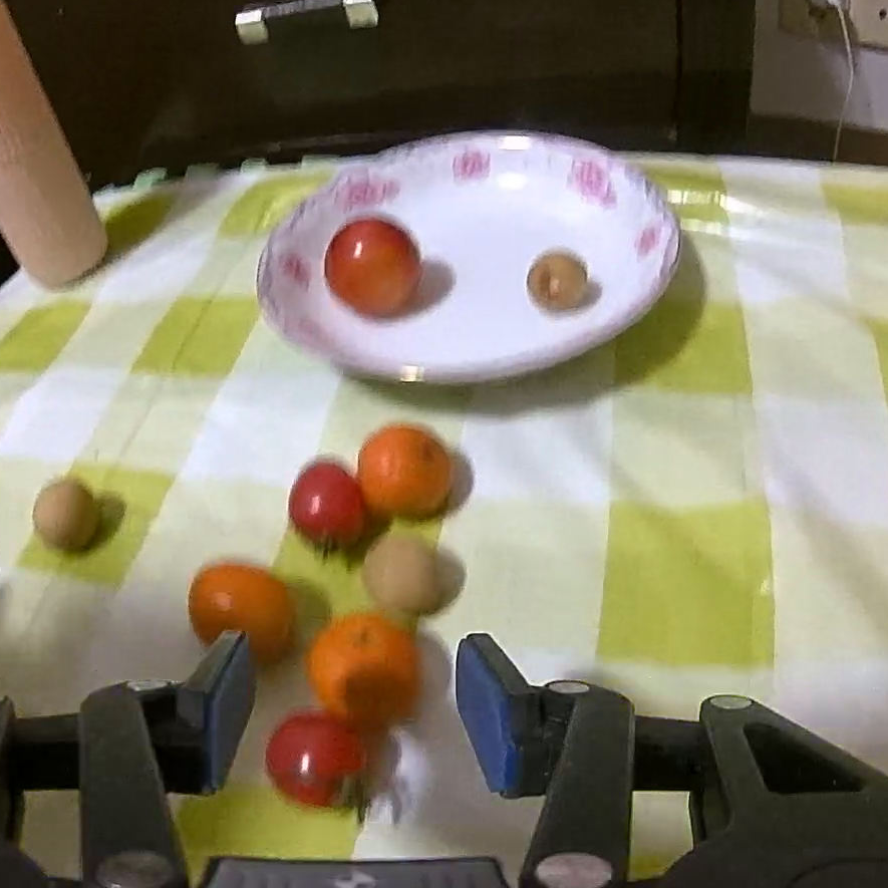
**Suppose a half-photo thumbnail must exclude the pink ribbed cylinder at x=9, y=142. Which half, left or right, should it show?**
Right

**Which is safer from a crop that removes the bottom part of the photo, the red fruit at x=370, y=265 or the tan fruit at x=402, y=572?**
The red fruit

**Is the claim 'the red tomato at x=313, y=757 is nearer the camera than the red fruit at x=370, y=265' false?**
No

**Which way should a wrist camera swing, left or right, to re-center its view from the pink ribbed cylinder at x=9, y=142 to the red fruit at x=370, y=265?**
Right

**Taking the top-left corner as the origin, which would have the maximum y pixel coordinate, the red tomato at x=313, y=757 or the tan fruit at x=402, y=572?**
The red tomato

